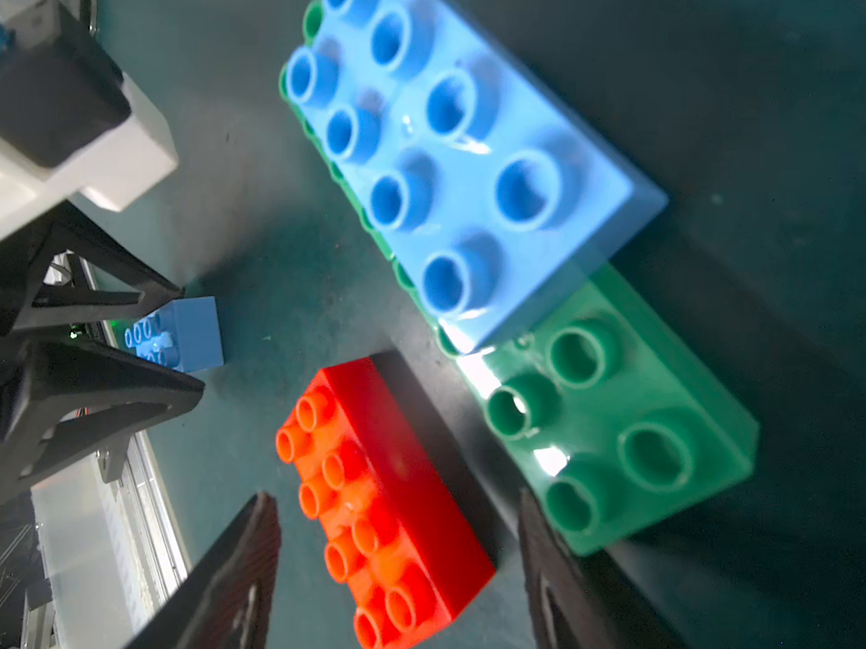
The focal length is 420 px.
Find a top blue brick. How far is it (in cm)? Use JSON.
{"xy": [505, 201], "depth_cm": 6.2}
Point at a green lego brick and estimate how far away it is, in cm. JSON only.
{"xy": [626, 433], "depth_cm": 6.3}
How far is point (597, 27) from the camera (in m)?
0.088
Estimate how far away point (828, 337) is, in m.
0.067
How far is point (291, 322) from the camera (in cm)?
16.3
